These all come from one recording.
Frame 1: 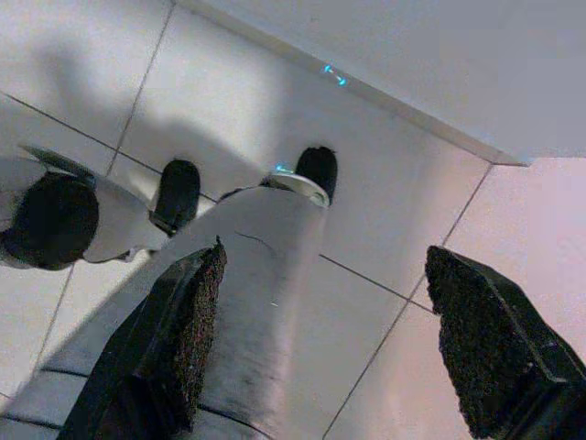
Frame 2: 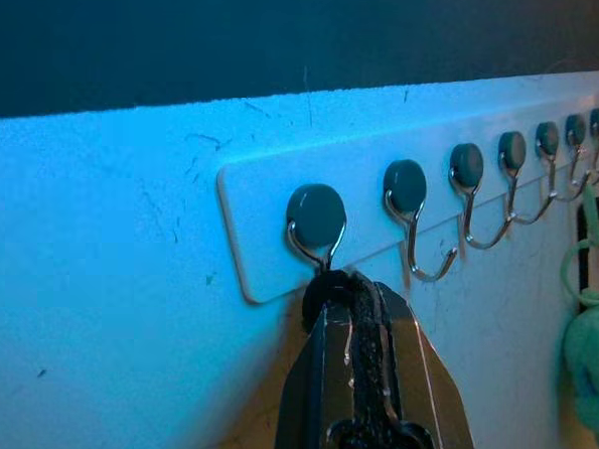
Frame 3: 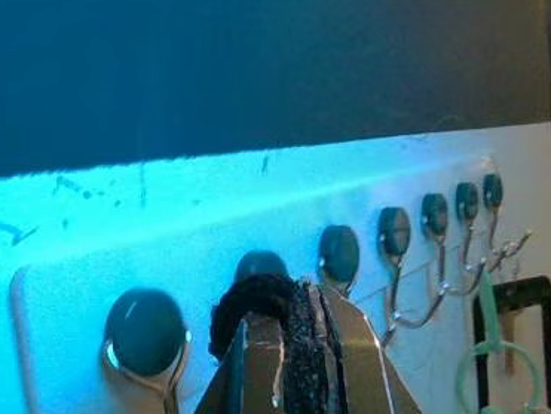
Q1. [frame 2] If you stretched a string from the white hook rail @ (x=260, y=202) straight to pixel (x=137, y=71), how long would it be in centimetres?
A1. They're about 4.2 cm apart.

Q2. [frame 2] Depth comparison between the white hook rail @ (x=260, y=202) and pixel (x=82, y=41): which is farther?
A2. The white hook rail @ (x=260, y=202) is farther.

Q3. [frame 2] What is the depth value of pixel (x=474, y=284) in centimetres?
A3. That's 18.8 cm.

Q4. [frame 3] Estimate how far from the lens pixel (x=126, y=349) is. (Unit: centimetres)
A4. The depth is 12.0 cm.

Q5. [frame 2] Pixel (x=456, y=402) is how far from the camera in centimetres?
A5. It's 7.0 cm away.

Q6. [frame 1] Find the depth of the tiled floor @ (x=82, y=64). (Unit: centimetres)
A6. About 61.8 cm.

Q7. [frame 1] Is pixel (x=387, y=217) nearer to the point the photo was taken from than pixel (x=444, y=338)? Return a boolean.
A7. false

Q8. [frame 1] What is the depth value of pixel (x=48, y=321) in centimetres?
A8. The camera is 72.6 cm from pixel (x=48, y=321).

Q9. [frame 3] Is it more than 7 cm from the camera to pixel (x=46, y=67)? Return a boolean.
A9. true

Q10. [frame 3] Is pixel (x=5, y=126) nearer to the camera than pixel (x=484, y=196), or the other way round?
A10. I'd say pixel (x=5, y=126).

